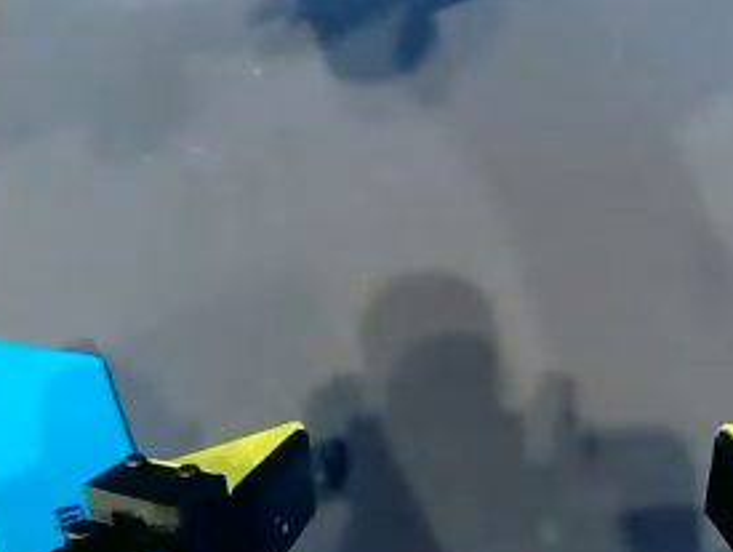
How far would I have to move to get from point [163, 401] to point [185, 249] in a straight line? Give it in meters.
around 0.087 meters
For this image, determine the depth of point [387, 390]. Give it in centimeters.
around 29.0 centimeters
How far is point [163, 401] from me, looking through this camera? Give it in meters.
around 0.307 meters
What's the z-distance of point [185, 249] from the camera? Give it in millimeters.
around 319 millimeters
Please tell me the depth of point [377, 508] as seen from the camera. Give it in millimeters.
around 281 millimeters
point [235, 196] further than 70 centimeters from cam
no
